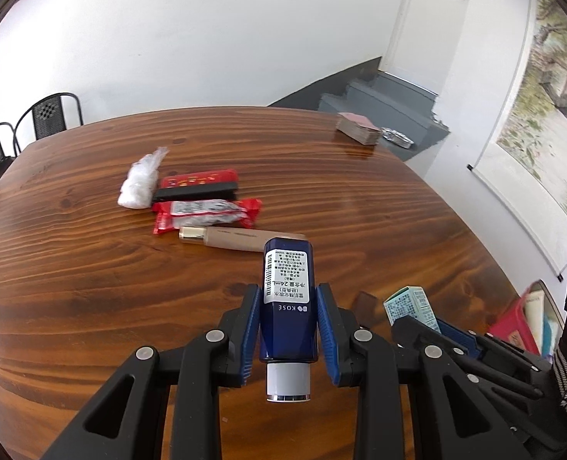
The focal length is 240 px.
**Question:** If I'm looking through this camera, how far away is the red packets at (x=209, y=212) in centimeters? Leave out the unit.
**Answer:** 22.5

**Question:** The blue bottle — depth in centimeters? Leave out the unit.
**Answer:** 11.1

